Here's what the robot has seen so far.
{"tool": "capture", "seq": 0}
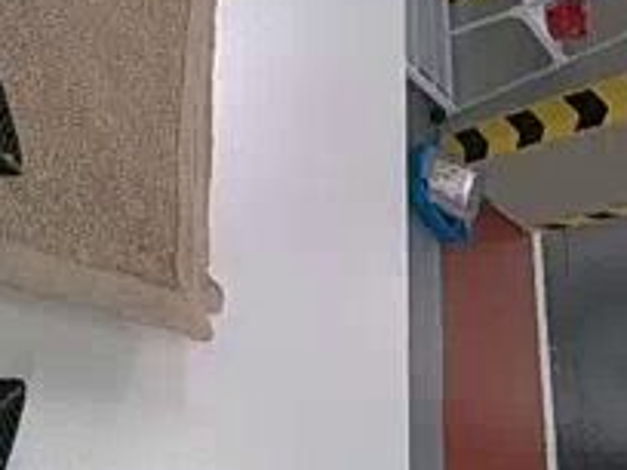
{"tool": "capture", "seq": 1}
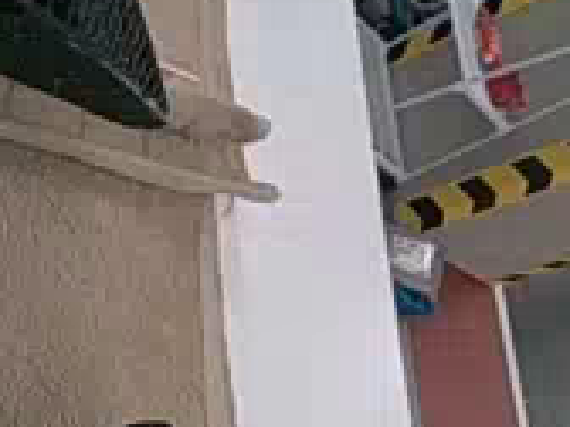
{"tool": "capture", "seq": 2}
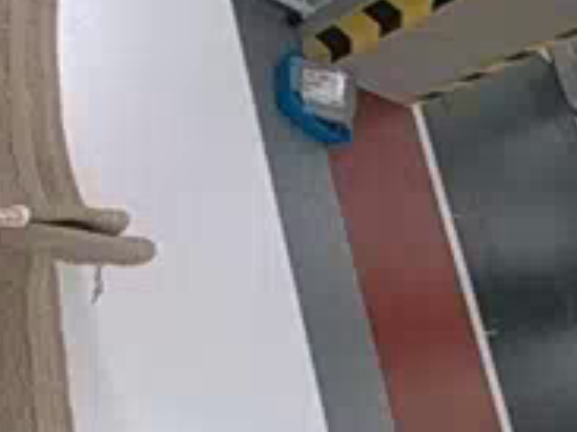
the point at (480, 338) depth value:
2.9 m
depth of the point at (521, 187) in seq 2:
4.2 m
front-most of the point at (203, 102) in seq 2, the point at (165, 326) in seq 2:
the point at (165, 326) in seq 2
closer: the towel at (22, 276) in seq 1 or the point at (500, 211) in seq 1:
the towel at (22, 276) in seq 1
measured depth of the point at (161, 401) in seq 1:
0.3 m
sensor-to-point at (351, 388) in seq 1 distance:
0.4 m
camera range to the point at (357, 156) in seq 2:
2.5 m
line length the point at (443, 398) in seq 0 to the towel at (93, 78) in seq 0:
2.0 m
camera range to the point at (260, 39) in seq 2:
2.2 m
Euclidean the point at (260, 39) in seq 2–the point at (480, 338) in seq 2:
1.6 m
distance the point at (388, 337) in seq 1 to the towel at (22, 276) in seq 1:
0.3 m
